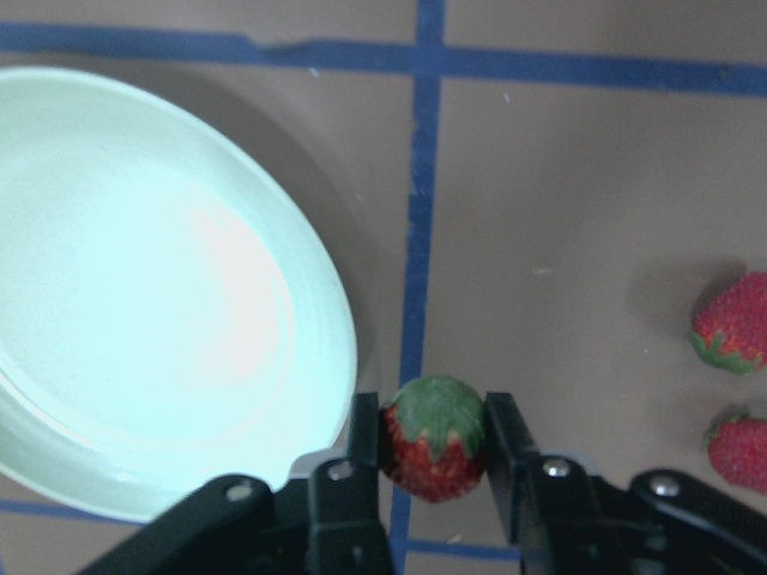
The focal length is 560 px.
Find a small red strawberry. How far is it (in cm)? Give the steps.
Pixel: (435, 428)
Edges: (432, 376), (434, 502)
Size in the image = √((434 − 432)² + (502 − 376)²) = 126 px
Actual size ≈ 3.2 cm
Distance from the camera = focal length × actual size / size in the image = 560 × 3.2 / 126 = 14.2 cm
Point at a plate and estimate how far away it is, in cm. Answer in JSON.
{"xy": [180, 346], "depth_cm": 24.3}
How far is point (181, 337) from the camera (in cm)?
24.1
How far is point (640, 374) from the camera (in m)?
0.24
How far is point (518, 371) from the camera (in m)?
0.25
